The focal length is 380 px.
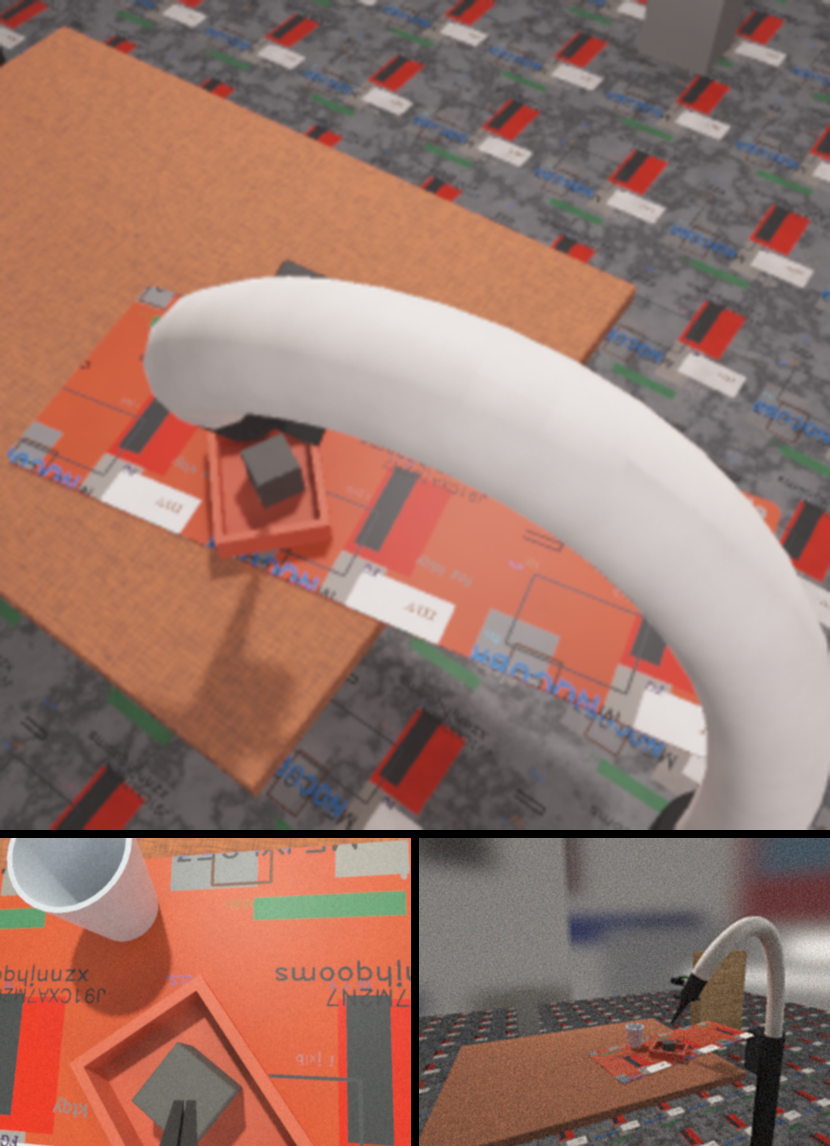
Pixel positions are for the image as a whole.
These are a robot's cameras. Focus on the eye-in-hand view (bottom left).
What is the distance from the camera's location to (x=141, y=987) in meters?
0.269

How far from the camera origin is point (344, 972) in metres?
0.245

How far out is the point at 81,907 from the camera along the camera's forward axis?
198 mm

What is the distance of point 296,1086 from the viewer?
237 mm

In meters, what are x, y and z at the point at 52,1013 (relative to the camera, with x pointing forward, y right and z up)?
(0.278, -0.112, -0.016)

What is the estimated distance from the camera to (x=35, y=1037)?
277mm

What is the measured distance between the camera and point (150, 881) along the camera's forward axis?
252mm

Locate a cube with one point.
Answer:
[186,1084]

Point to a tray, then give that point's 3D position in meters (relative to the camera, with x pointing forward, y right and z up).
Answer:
(237, 1138), at (0.235, 0.019, -0.091)

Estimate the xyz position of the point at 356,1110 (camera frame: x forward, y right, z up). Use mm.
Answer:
(228, 91, -71)

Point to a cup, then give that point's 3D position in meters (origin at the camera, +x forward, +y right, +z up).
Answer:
(82, 863), at (0.259, -0.083, 0.087)

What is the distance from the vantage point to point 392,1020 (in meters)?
0.234

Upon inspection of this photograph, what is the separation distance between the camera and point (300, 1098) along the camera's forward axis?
235mm
